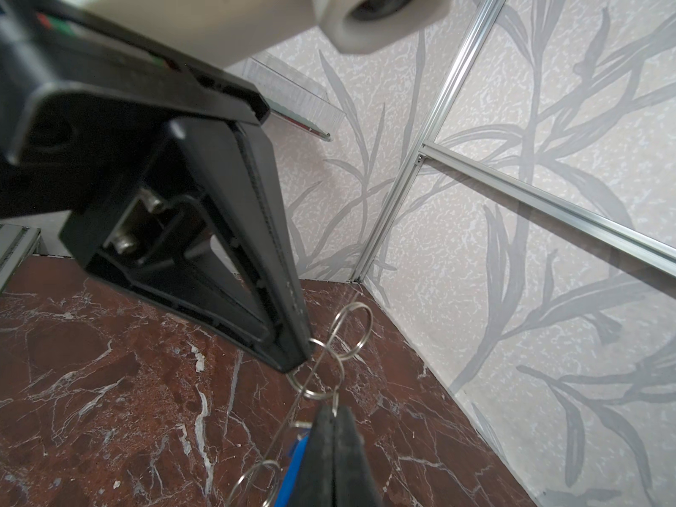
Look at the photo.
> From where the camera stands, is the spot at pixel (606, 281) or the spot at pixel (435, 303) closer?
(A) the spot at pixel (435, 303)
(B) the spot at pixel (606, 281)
B
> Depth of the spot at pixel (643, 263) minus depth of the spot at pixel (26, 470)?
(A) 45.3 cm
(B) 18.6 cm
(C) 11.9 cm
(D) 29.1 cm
B
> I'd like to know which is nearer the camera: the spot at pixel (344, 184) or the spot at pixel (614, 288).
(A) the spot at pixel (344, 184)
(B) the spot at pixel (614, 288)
B
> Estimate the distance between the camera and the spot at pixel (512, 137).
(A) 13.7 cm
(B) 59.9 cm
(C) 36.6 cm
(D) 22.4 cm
B
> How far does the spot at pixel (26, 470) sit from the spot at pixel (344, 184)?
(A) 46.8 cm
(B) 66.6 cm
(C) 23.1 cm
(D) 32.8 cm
B
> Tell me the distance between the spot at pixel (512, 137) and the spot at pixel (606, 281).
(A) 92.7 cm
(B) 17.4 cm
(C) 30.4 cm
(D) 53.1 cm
C
